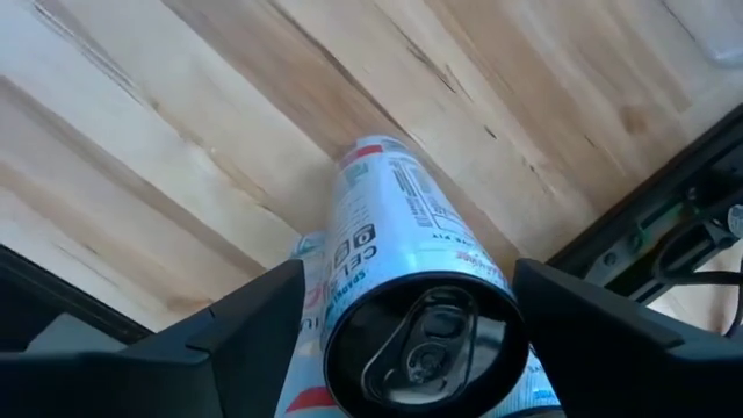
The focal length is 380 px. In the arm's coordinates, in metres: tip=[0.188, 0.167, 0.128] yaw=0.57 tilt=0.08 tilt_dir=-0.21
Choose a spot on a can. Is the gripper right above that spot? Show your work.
Can: pixel (416, 285)
Spot straight below the gripper: (414, 272)
Error right in the image ≈ -0.002 m
Error up in the image ≈ 0.007 m (measured parallel to the ground, though from here the point appears below the landing spot)
Image right, in the arm's axes = (cos(yaw), sin(yaw)) = (cos(0.57), sin(0.57)) = (0.842, 0.540)
Image up, in the arm's axes = (-sin(yaw), cos(yaw)) = (-0.540, 0.842)
Move = error right * image right + error up * image up = -0.002 * (0.842, 0.540) + 0.007 * (-0.540, 0.842) = (-0.005, 0.005) m
Goal = tip + move = (0.188, 0.167) + (-0.005, 0.005) = (0.183, 0.172) m
Length of the move = sqrt((-0.005)^2 + 0.005^2) = 0.007 m
Lined up (within 0.02 m)? 0.007 < 0.02, so yes
